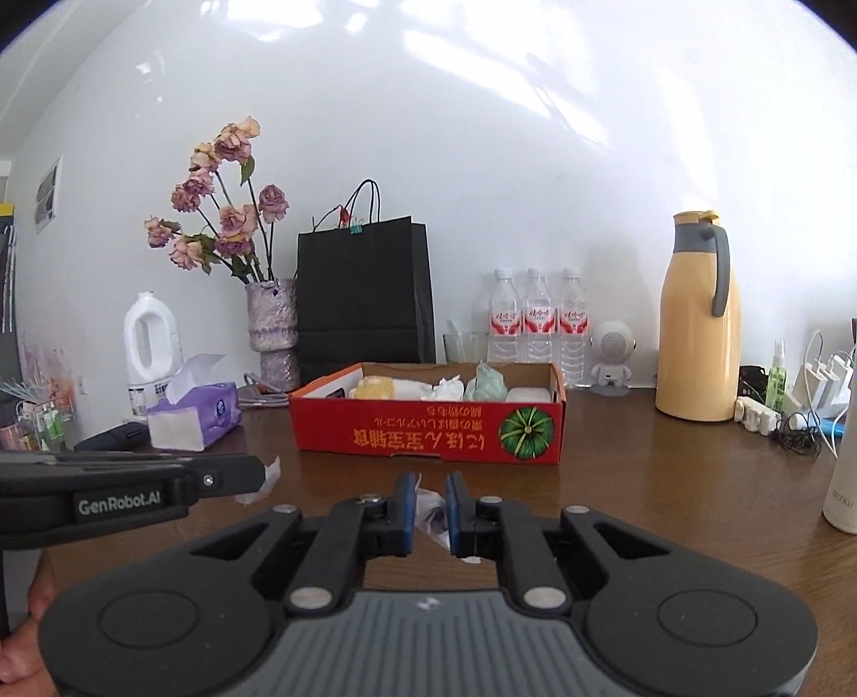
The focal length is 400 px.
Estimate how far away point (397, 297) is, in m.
0.695
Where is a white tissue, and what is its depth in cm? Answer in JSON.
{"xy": [194, 373], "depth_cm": 53.5}
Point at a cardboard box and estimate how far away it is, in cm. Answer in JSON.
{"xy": [459, 431], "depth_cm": 43.2}
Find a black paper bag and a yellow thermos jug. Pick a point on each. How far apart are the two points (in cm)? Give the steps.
Black paper bag: at (364, 286), depth ≈ 71.2 cm
Yellow thermos jug: at (700, 298), depth ≈ 46.3 cm
Difference in the image plane ≈ 51.0 cm
Depth difference = 71.2 − 46.3 = 24.9 cm
Straight-line distance = √(difference in the image plane² + depth difference²) = √(51.0² + 24.9²) = 56.8 cm
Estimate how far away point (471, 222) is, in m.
0.738
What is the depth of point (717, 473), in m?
0.343
